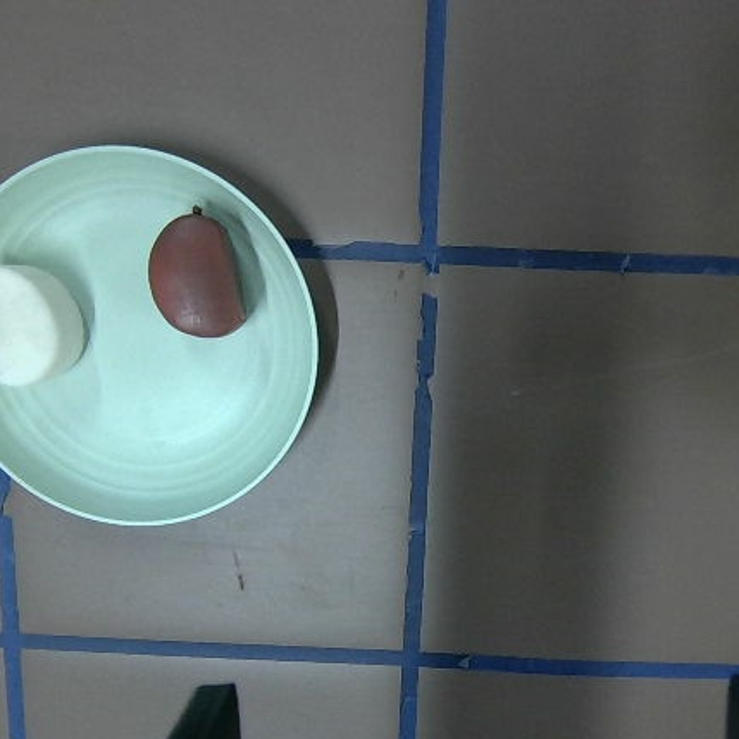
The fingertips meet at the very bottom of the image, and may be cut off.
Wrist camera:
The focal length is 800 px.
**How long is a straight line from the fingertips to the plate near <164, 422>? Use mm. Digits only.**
333

